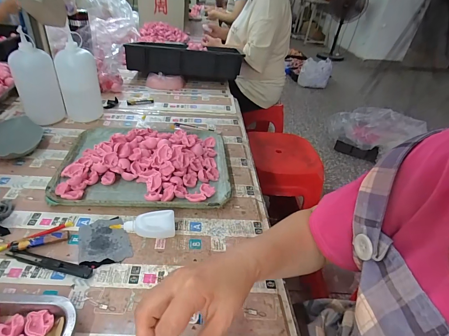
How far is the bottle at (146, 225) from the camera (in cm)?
44.8
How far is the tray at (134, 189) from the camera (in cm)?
58.1
